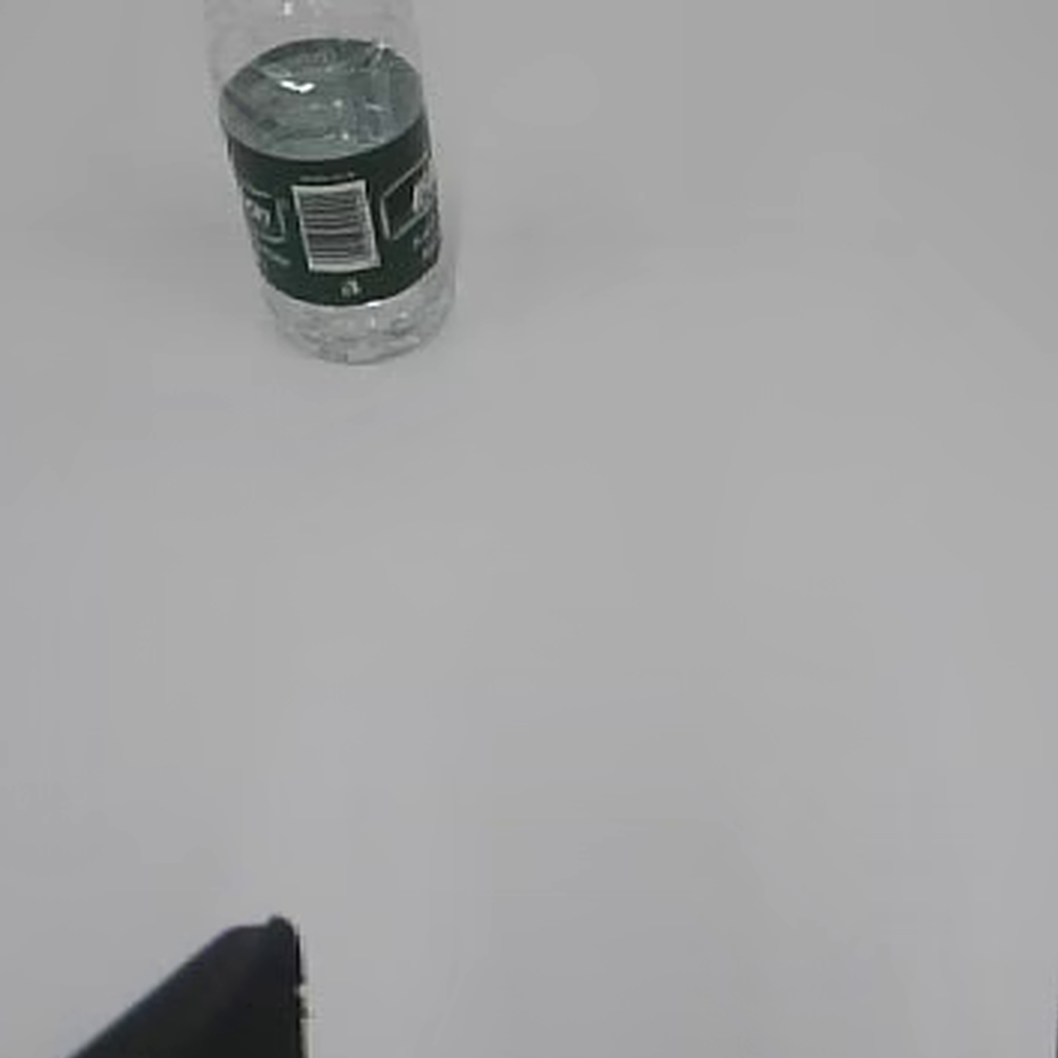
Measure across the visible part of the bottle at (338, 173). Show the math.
Actual span ≈ 5.6 cm
Edges: (240, 189), (429, 159)
Span in pixels = √((429 − 240)² + (189 − 159)²) = 191 px
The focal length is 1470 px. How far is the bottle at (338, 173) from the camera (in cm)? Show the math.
Distance = focal length × actual span / span in pixels = 1470 × 5.6 / 191 = 43.1 cm
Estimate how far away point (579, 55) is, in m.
0.596
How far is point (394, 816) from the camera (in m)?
0.381
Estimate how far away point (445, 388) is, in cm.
48.0
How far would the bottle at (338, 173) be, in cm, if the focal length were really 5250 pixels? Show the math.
Distance = focal length × actual span / span in pixels = 5250 × 5.6 / 191 = 153.9 cm
